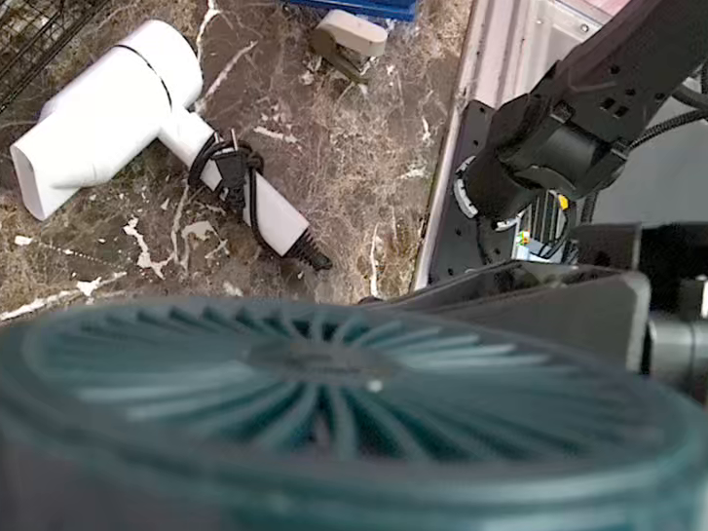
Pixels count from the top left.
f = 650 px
**Question:** please estimate depth for pixel (641, 53)
**Answer:** 45.7 cm

**Question:** please estimate depth for pixel (276, 70)
**Answer:** 60.6 cm

**Question:** please estimate depth for pixel (163, 213)
**Answer:** 50.3 cm

**Question:** please estimate depth for pixel (607, 144)
**Answer:** 51.4 cm

**Question:** please estimate depth for pixel (458, 50)
**Answer:** 71.4 cm

**Question:** please estimate depth for pixel (334, 72)
**Answer:** 63.4 cm

**Question:** what is distance of pixel (17, 314) to the camera
**Answer:** 42.6 cm

**Question:** Not the pixel distance, the real one: how far is pixel (607, 144) from pixel (641, 53)?
**Answer:** 7.2 cm

